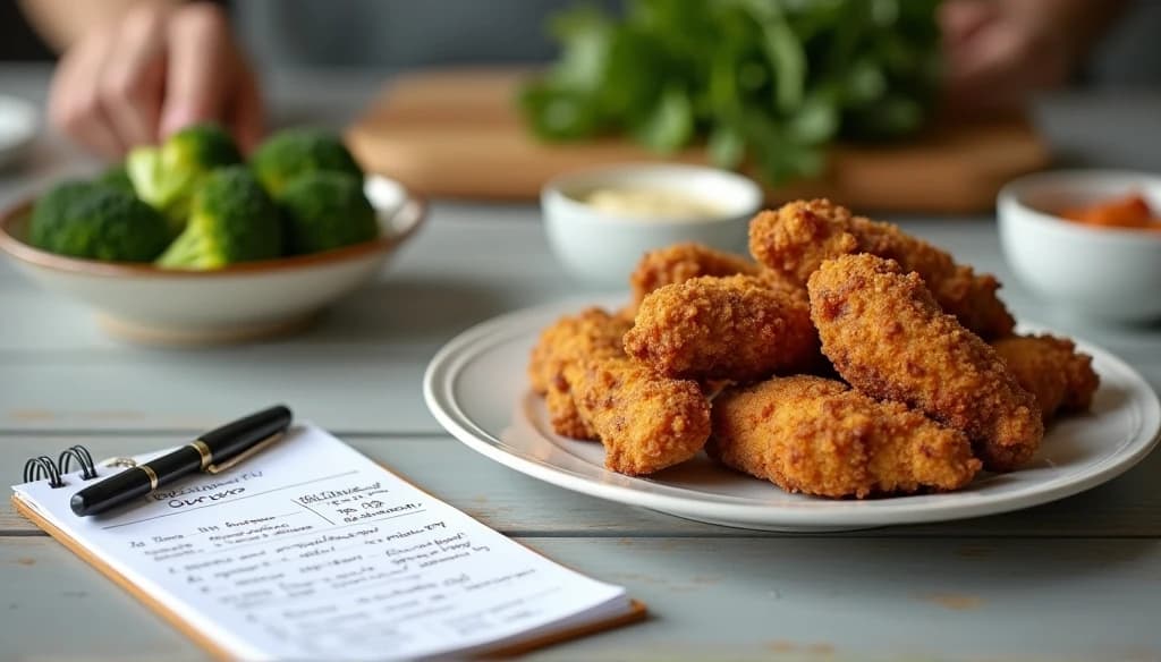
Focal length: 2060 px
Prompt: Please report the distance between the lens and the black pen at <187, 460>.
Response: 72.4 cm

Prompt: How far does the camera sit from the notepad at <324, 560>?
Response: 66.2 cm

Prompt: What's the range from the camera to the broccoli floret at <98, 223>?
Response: 86.1 cm

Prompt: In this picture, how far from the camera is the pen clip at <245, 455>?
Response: 74.7 cm

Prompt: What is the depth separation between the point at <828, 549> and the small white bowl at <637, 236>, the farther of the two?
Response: 24.6 cm

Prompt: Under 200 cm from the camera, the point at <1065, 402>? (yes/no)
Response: Yes

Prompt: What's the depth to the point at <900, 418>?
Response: 67.7 cm

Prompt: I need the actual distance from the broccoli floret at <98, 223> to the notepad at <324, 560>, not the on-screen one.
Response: 26.0 cm

